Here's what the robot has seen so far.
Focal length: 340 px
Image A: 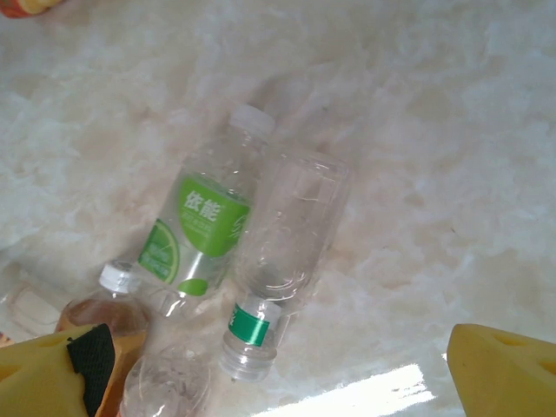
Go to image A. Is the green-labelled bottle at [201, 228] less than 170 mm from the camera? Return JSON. {"answer": false}
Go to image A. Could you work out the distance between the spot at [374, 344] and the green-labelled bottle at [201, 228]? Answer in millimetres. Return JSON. {"answer_mm": 152}
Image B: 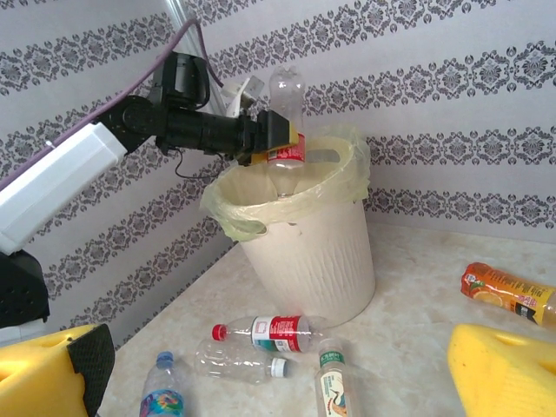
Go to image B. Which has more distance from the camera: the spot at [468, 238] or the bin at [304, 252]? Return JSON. {"answer": "spot at [468, 238]"}
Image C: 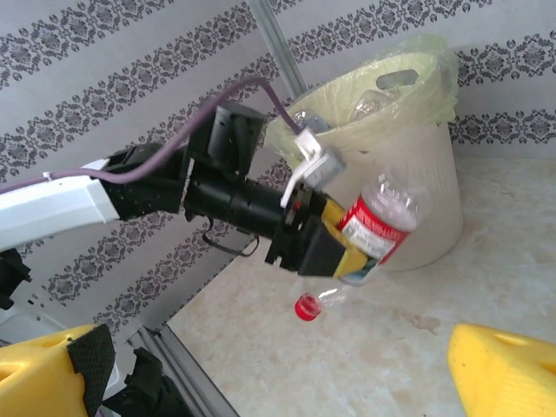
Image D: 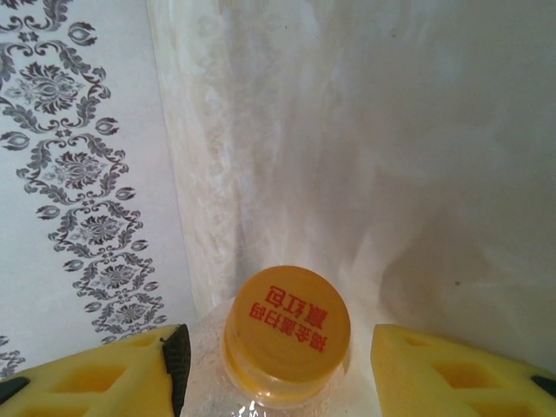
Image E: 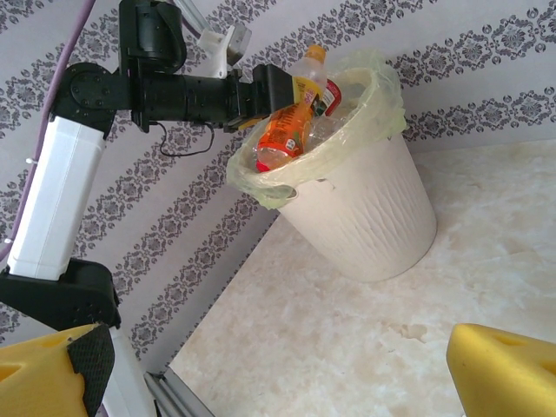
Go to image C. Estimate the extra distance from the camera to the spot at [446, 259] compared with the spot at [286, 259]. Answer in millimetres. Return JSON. {"answer_mm": 224}
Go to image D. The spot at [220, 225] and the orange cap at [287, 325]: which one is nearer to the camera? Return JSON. {"answer": "orange cap at [287, 325]"}
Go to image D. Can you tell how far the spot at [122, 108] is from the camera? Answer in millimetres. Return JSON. {"answer_mm": 239}
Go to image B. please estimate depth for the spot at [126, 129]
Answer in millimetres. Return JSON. {"answer_mm": 425}
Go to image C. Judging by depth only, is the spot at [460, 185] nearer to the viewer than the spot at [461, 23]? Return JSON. {"answer": false}
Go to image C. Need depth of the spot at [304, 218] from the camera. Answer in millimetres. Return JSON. {"answer_mm": 360}
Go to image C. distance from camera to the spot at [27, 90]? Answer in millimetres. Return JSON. {"answer_mm": 646}
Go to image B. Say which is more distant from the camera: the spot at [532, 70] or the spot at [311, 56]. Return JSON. {"answer": "spot at [311, 56]"}
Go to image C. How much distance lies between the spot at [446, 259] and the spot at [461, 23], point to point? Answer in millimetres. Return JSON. {"answer_mm": 420}
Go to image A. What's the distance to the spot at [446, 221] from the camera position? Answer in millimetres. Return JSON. {"answer_mm": 244}
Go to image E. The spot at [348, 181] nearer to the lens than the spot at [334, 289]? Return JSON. {"answer": true}
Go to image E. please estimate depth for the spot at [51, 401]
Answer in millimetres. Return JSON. {"answer_mm": 70}
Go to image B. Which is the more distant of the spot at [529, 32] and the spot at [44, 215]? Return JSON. {"answer": "spot at [529, 32]"}
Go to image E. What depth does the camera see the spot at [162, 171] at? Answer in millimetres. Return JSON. {"answer_mm": 849}
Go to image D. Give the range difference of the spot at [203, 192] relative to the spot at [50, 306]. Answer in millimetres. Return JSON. {"answer_mm": -75}
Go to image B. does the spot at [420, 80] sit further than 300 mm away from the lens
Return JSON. {"answer": true}
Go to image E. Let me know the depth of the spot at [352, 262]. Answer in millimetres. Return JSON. {"answer_mm": 594}
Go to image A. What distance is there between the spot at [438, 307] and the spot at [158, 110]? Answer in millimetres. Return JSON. {"answer_mm": 282}
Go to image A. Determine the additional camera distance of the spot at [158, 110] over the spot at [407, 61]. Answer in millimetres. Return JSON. {"answer_mm": 51}
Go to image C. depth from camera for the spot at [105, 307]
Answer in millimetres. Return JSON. {"answer_mm": 787}
